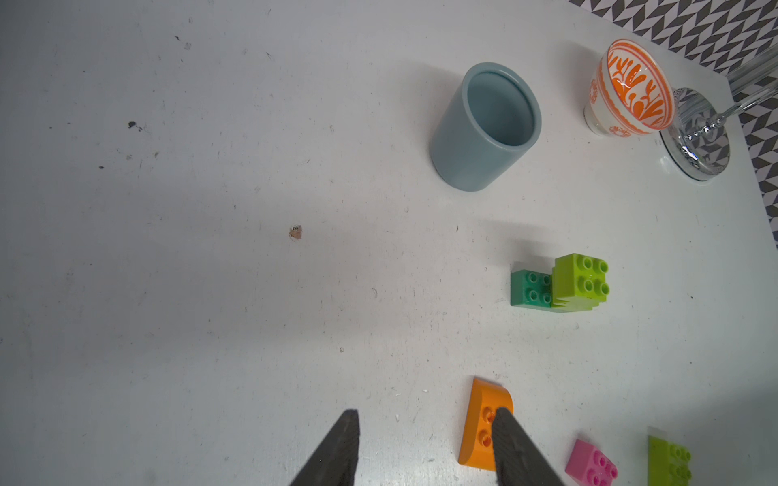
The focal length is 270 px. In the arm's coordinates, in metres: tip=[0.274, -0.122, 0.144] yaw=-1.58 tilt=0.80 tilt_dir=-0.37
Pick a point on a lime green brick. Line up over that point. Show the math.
Lime green brick: pixel (668, 456)
Going straight down, the gripper lands at: (356, 375)
Error right in the picture ≈ 0.317 m
Error up in the picture ≈ -0.084 m
Picture right, in the arm's axes = (cos(yaw), sin(yaw)) = (cos(-1.58), sin(-1.58)) = (-0.009, -1.000)
Picture up, in the arm's axes = (-sin(yaw), cos(yaw)) = (1.000, -0.009)
Move = error right × picture right + error up × picture up = 0.317 × (-0.009, -1.000) + (-0.084) × (1.000, -0.009) = (-0.087, -0.316) m
Target = tip + move = (0.274, -0.122) + (-0.087, -0.316) = (0.187, -0.438) m
Distance to move = √((-0.087)² + (-0.316)²) = 0.328 m
Lined up to begin with (within 0.02 m)? 0.328 ≥ 0.02, so no
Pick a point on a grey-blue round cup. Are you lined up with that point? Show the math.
Grey-blue round cup: pixel (482, 156)
Going straight down, the gripper lands at: (356, 375)
Error right in the picture ≈ 0.085 m
Error up in the picture ≈ 0.162 m
Picture right, in the arm's axes = (cos(yaw), sin(yaw)) = (cos(-1.58), sin(-1.58)) = (-0.009, -1.000)
Picture up, in the arm's axes = (-sin(yaw), cos(yaw)) = (1.000, -0.009)
Move = error right × picture right + error up × picture up = 0.085 × (-0.009, -1.000) + 0.162 × (1.000, -0.009) = (0.161, -0.086) m
Target = tip + move = (0.274, -0.122) + (0.161, -0.086) = (0.435, -0.208) m
Distance to move = √(0.161² + (-0.086)²) = 0.183 m
Lined up (within 0.02 m)? 0.183 ≥ 0.02, so no
